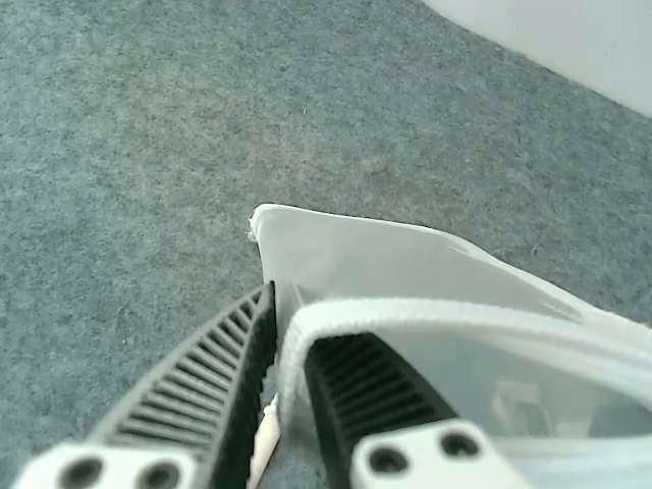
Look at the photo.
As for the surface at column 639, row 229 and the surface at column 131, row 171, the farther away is the surface at column 639, row 229.
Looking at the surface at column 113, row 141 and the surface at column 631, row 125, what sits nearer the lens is the surface at column 113, row 141.
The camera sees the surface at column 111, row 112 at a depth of 34.9 centimetres.
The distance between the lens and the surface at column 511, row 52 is 44.6 centimetres.
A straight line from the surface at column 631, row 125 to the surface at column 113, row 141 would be 45.2 centimetres long.
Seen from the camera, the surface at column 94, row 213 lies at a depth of 31.0 centimetres.
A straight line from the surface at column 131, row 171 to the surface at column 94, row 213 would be 4.1 centimetres long.
